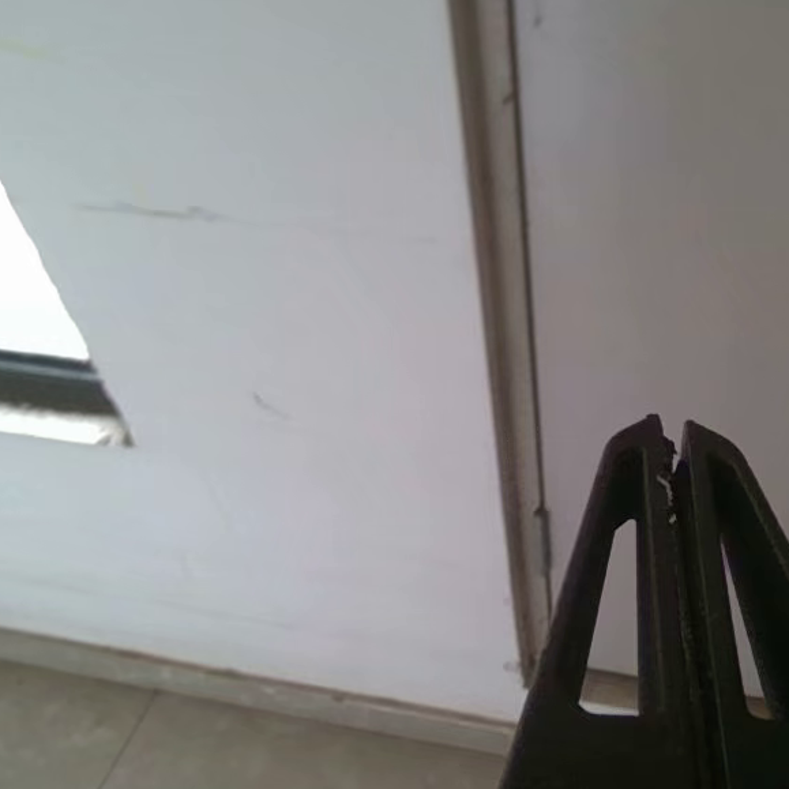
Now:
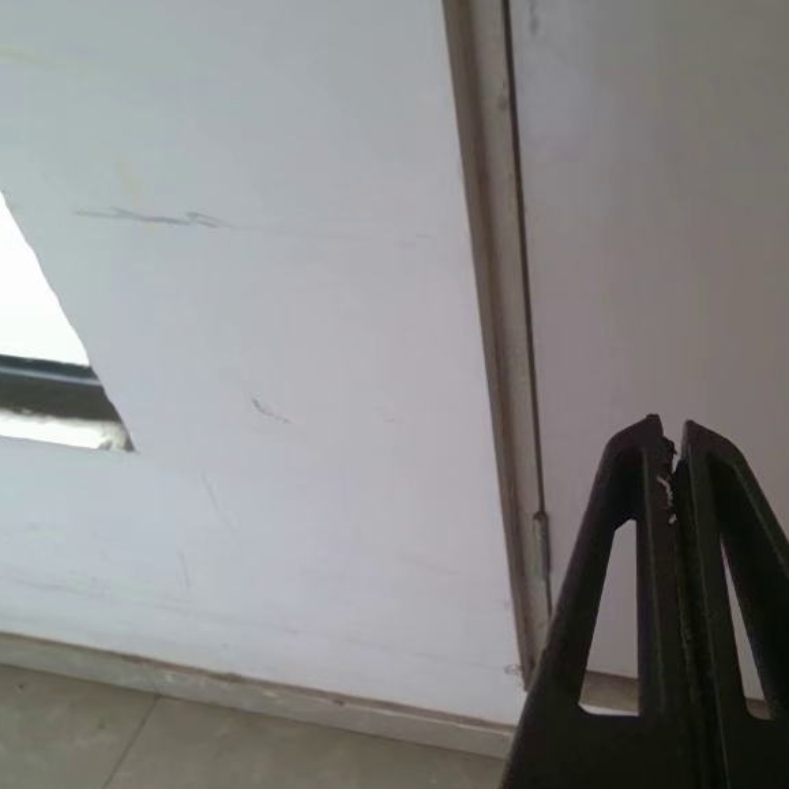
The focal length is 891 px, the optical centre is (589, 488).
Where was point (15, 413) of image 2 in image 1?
[14, 408]
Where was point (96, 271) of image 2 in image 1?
[96, 266]
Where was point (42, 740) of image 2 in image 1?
[40, 736]
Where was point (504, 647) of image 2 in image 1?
[504, 644]
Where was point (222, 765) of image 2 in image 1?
[221, 761]
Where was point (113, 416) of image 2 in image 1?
[112, 411]
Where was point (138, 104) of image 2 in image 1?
[139, 98]
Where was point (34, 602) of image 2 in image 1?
[32, 598]
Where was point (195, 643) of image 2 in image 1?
[194, 640]
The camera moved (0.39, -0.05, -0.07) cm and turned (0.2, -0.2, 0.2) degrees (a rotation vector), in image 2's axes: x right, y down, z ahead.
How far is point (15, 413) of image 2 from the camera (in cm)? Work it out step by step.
In image 1: (14, 408)
Lens distortion: small
Without the rotation = (14, 408) rotated by (-0.2, 0.2, -0.2) degrees = (18, 413)
Shift in x = 18 - 15 = 3 px, too small to triangulate
Depth: about 94.4 cm
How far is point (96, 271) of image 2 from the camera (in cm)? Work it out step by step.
In image 1: (96, 266)
Lens distortion: small
Without the rotation = (96, 266) rotated by (-0.2, 0.2, -0.2) degrees = (100, 271)
Shift in x = 100 - 96 = 4 px, too small to triangulate
Depth: about 75.5 cm
